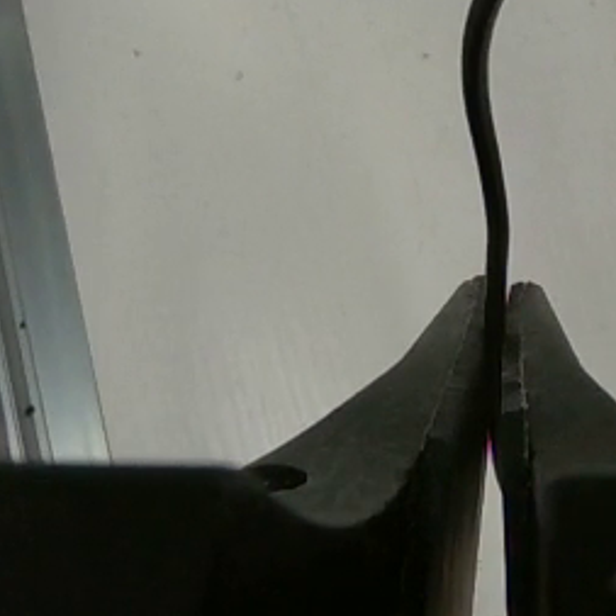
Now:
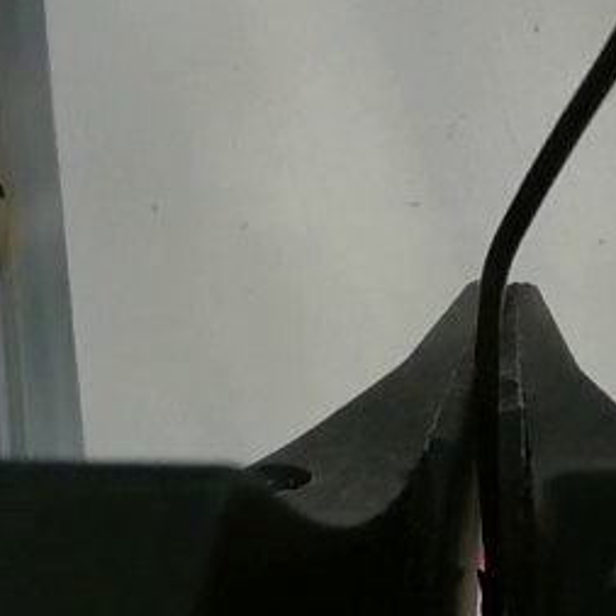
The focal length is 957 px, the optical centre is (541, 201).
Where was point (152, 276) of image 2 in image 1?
[139, 129]
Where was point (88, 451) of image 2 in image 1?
[85, 316]
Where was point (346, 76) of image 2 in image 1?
out of view
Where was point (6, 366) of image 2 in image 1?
out of view
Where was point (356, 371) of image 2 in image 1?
[369, 234]
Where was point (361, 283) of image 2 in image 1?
[370, 140]
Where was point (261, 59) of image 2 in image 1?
out of view
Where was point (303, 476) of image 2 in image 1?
on the gripper
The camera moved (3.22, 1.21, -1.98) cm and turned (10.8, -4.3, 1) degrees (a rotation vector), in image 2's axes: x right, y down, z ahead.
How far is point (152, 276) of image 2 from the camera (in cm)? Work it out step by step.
In image 1: (139, 129)
Lens distortion: small
Corrected for the turn = (139, 129) rotated by (-10.8, 4.3, -1) degrees = (220, 316)
Parallax in x = 220 - 152 = 68 px
Pixels from centre = 220 - 541 = -321 px
Depth = (focal length * move right - pixels from centre * move ahead) / parallax = (957 * 3.22 - (-321) * (-1.98)) / 68 = (3081.54 - 635.58) / 68 = 2445.96 / 68 = 36.0 cm
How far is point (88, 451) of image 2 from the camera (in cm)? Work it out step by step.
In image 1: (85, 316)
Lens distortion: small
Corrected for the turn = (85, 316) rotated by (-10.8, 4.3, -1) degrees = (157, 506)
Parallax in x = 157 - 88 = 69 px
Pixels from centre = 157 - 541 = -384 px
Depth = (focal length * move right - pixels from centre * move ahead) / parallax = (957 * 3.22 - (-384) * (-1.98)) / 69 = (3081.54 - 760.32) / 69 = 2321.22 / 69 = 33.6 cm
